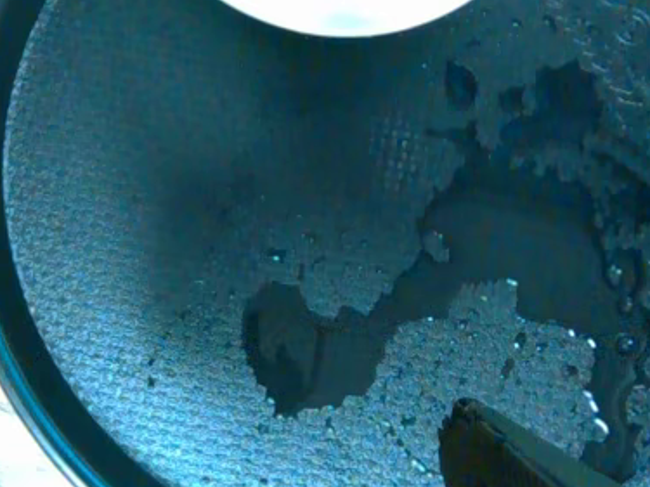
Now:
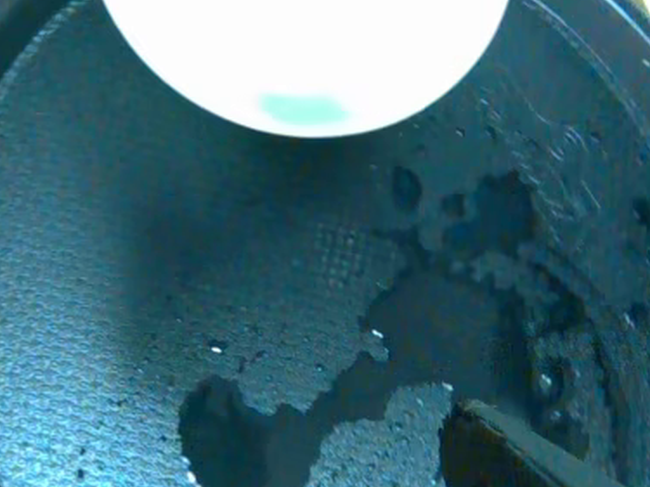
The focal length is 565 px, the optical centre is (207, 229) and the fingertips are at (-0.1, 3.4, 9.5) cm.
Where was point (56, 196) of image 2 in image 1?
[106, 118]
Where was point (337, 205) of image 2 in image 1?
[389, 108]
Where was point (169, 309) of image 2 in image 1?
[225, 221]
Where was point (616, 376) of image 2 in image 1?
out of view
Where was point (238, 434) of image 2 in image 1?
[301, 337]
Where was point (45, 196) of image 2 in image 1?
[96, 118]
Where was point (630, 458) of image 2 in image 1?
out of view
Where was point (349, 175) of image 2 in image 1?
[399, 77]
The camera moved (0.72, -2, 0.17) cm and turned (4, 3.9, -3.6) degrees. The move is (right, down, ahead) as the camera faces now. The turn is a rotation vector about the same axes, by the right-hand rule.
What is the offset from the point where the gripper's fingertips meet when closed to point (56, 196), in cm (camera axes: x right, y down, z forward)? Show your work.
In image 1: (106, 118)
Lens distortion: small
With the camera's turn undone = (106, 118) rotated by (-4, -3.9, 3.6) degrees = (73, 150)
Parallax in y = 150 − 196 = -46 px
Pixels from centre = 150 − 229 = -79 px
Depth = (focal length × move down − pixels from centre × move ahead) / parallax = (565 × (-2) − (-79) × 0.17) / (-46) = (-1130 − (-13.43)) / (-46) = -1116.57 / (-46) = 24.3 cm
Right of the camera = (x − centre x) × depth / focal length = (56 − 207) × 24.3 / 565 = -6.5 cm
Down from the camera = (y − centre y) × depth / focal length = (196 − 229) × 24.3 / 565 = -1.4 cm
Offset = (right, down, depth) − fingertips = (-6.5, -1.4, 24.3) − (-0.1, 3.4, 9.5) = (-6.4, -4.8, 14.8) cm
Is that point where the fingertips would close? no
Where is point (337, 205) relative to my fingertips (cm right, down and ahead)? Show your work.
In image 1: (389, 108)
Lens distortion: small
With the camera's turn undone = (389, 108) rotated by (-4, -3.9, 3.6) degrees = (351, 161)
Parallax in y = 161 − 205 = -44 px
Pixels from centre = 161 − 229 = -68 px
Depth = (focal length × move down − pixels from centre × move ahead) / parallax = (565 × (-2) − (-68) × 0.17) / (-44) = (-1130 − (-11.56)) / (-44) = -1118.44 / (-44) = 25.4 cm
Right of the camera = (x − centre x) × depth / focal length = (337 − 207) × 25.4 / 565 = 5.8 cm
Down from the camera = (y − centre y) × depth / focal length = (205 − 229) × 25.4 / 565 = -1.1 cm
Offset = (right, down, depth) − fingertips = (5.8, -1.1, 25.4) − (-0.1, 3.4, 9.5) = (5.9, -4.5, 15.9) cm
Is that point where the fingertips would close? no
